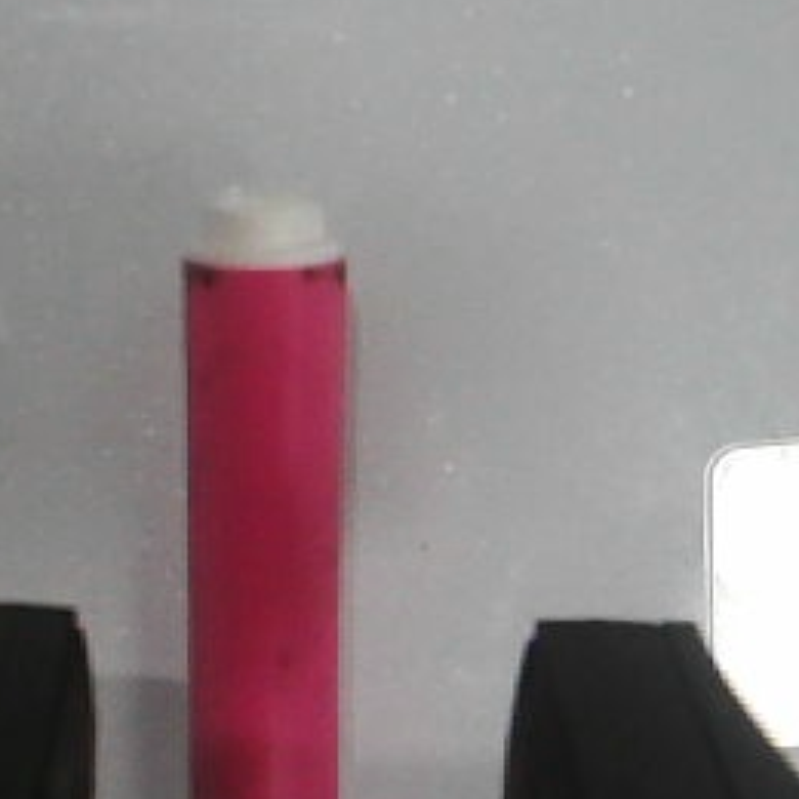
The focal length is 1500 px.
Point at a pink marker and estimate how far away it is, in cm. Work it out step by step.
Pixel: (268, 275)
Edge pixels: (192, 646), (336, 646)
Span in pixels = 336 − 192 = 144 px
Actual span ≈ 1.4 cm
Distance from the camera = focal length × actual span ÷ span in pixels = 1500 × 1.4 ÷ 144 = 14.6 cm
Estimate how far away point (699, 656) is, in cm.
10.9
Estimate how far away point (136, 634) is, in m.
0.157
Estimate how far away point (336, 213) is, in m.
0.150
